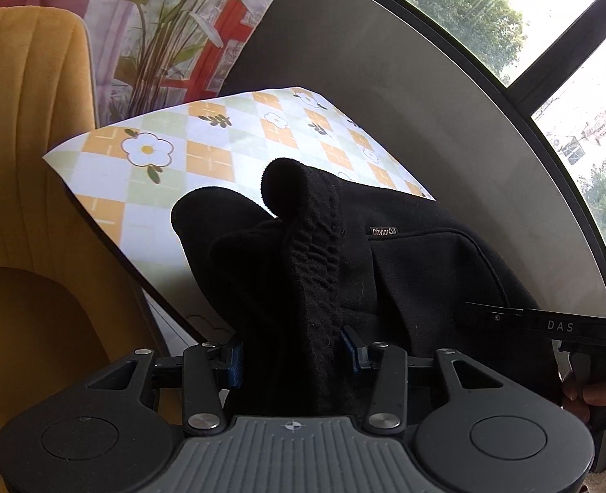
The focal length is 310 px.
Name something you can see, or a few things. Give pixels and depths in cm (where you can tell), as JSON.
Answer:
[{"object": "yellow ribbed chair", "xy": [25, 185]}, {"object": "black pants", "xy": [414, 267]}, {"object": "flower-checked table", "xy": [219, 153], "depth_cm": 28.9}, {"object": "bunched ribbed waistband", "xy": [312, 242], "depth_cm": 12.0}]

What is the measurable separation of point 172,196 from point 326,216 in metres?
0.15

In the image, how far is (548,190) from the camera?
716 millimetres

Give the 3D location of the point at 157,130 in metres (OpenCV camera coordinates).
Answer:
(-0.142, -0.116, 0.261)

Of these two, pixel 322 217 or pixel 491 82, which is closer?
pixel 322 217

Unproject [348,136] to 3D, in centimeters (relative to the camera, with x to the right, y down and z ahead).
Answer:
(8.3, -20.0, 52.6)

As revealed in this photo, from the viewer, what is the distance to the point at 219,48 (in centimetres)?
55.3

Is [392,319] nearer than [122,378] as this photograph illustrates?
No

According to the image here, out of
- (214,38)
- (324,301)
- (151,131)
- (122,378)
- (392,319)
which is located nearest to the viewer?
(122,378)

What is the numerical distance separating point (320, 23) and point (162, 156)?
0.83m

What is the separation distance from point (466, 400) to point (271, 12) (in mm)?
1113

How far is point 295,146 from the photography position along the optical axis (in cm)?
38.4

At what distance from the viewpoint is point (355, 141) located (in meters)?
0.53

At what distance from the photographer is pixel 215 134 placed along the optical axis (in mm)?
305

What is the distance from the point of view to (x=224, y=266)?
0.13 metres

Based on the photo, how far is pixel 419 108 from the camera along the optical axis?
0.79 m

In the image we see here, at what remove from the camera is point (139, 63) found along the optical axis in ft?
1.43

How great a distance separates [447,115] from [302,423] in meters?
0.93
